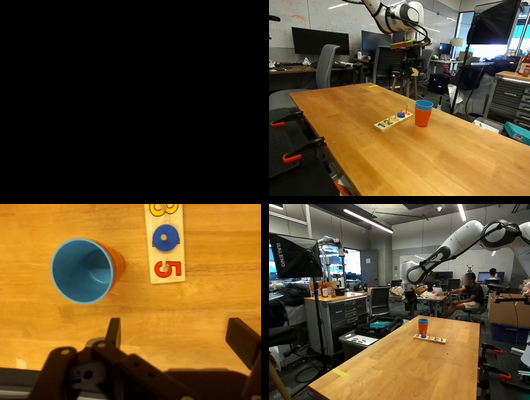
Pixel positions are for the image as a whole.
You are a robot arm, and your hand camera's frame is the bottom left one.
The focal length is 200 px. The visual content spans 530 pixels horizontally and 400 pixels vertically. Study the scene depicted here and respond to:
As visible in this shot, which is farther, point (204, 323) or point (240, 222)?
point (204, 323)

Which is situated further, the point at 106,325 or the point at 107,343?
the point at 106,325

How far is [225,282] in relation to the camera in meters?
0.308

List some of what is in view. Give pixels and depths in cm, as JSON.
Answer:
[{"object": "hollow blue cup", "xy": [73, 272], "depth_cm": 29.4}, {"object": "orange cup", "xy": [118, 262], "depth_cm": 28.5}, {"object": "blue disc", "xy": [171, 244], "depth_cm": 28.9}]

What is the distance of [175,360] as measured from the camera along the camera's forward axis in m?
0.361

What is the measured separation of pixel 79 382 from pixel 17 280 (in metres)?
0.339

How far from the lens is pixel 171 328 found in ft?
1.136

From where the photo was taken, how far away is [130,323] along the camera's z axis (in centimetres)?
35.9

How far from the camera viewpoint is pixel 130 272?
0.335 metres

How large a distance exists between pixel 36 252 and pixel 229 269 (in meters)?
0.326

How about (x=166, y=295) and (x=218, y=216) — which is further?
(x=166, y=295)

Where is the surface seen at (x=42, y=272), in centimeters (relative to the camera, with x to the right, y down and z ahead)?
(-15.8, -5.3, 36.9)

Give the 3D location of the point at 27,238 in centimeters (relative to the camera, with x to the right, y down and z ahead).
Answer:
(-17.9, -11.1, 35.7)

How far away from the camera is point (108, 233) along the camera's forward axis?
1.067ft

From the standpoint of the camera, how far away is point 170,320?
1.125ft

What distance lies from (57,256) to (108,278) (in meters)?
0.105

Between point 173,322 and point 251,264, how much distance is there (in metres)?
0.151

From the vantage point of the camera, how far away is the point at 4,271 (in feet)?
1.261
